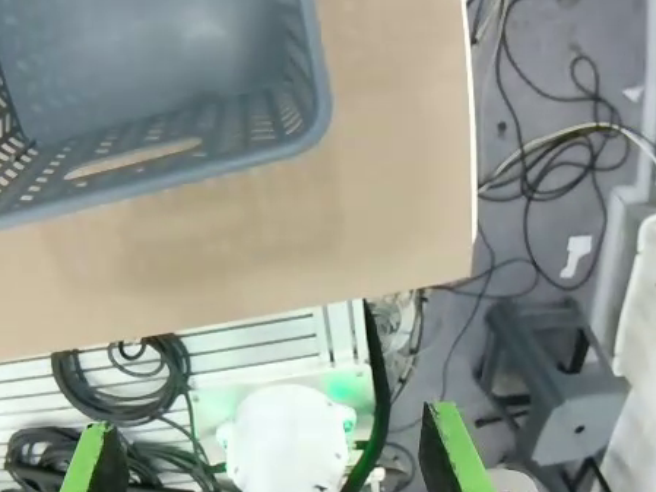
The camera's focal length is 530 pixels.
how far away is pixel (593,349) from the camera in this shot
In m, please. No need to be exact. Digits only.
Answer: 1.49
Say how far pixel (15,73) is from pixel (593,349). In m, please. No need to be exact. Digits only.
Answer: 1.63
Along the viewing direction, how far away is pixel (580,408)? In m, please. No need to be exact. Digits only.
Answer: 1.24
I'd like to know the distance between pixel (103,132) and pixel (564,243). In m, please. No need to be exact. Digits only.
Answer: 1.45
